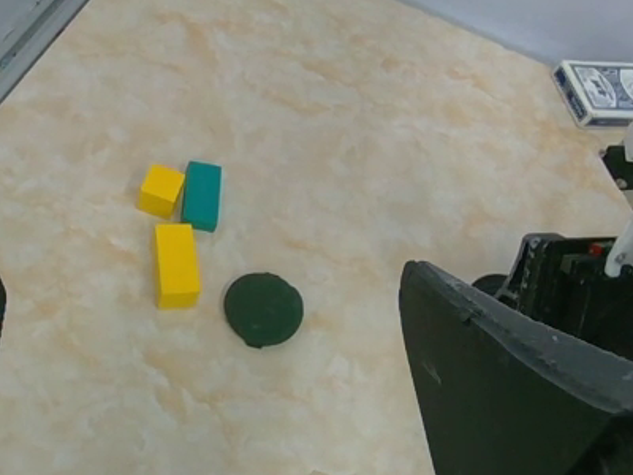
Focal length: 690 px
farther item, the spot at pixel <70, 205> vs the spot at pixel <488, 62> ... spot at pixel <488, 62>
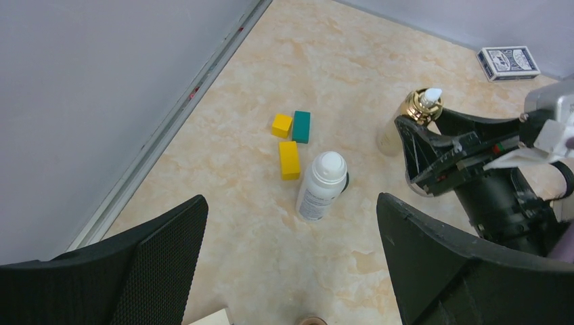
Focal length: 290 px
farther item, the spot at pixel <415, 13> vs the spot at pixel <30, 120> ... spot at pixel <415, 13>
